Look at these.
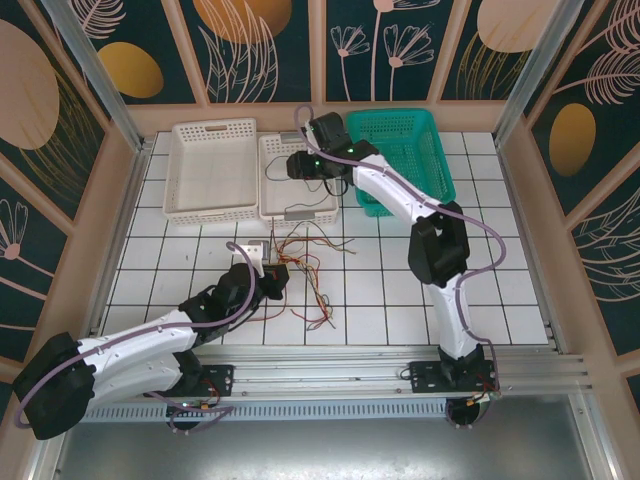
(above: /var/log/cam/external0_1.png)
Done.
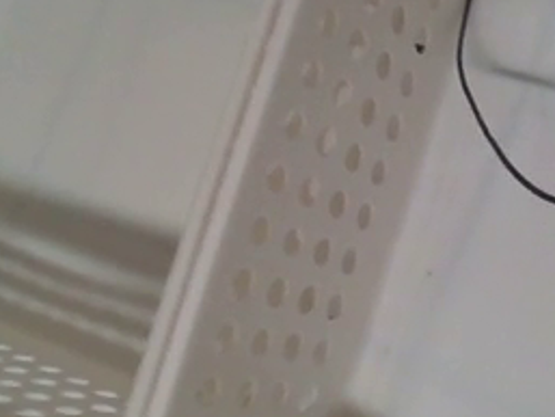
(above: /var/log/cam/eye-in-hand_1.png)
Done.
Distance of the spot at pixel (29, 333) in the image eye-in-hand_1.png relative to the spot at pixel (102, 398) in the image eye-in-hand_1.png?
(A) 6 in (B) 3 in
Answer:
(B)
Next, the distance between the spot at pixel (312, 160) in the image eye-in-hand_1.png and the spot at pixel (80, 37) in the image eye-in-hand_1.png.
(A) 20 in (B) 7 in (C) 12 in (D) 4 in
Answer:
(B)
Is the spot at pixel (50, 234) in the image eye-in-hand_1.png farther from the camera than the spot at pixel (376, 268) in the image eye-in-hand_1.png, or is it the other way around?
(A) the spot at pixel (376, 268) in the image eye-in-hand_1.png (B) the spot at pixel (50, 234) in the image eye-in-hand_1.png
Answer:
(B)
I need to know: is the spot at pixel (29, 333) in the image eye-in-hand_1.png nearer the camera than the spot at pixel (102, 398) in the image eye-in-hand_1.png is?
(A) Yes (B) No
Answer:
(B)
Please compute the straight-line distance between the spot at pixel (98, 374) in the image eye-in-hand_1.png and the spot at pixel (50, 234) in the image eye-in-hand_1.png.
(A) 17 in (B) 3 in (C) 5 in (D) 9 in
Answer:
(B)
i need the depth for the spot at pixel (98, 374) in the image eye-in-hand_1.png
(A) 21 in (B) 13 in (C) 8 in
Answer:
(B)
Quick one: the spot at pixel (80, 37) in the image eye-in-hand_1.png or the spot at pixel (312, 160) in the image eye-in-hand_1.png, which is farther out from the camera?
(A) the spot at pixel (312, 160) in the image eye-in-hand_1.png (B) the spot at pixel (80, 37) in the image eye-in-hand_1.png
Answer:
(B)
